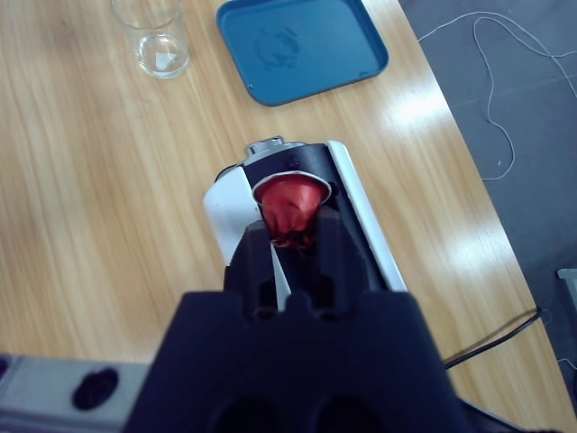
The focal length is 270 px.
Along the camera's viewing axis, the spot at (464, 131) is 138.5 cm out.
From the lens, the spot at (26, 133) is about 31.1 cm away.
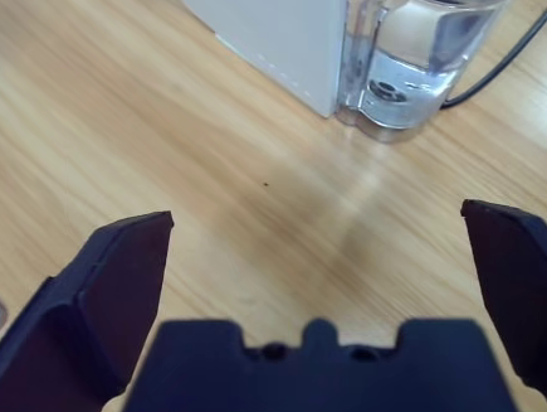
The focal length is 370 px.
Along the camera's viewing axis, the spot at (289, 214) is 29.2 cm out.
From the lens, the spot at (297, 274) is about 27.9 cm away.
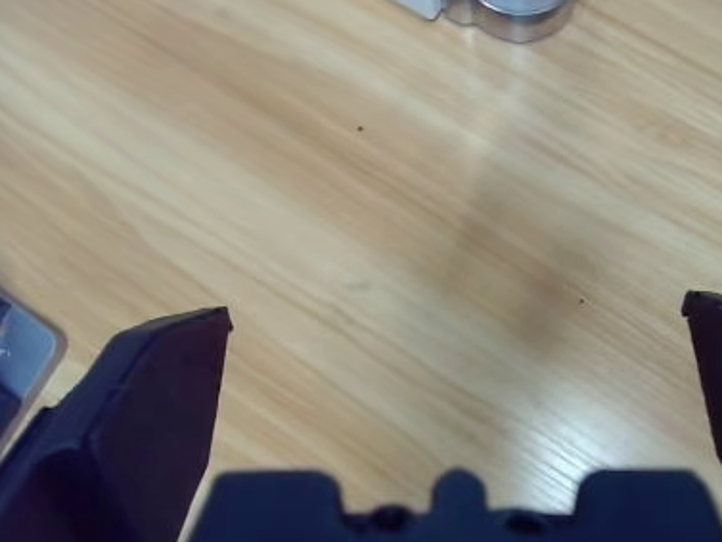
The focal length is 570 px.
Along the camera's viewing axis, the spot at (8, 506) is 6.7 cm out.
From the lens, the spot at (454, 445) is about 29.8 cm away.
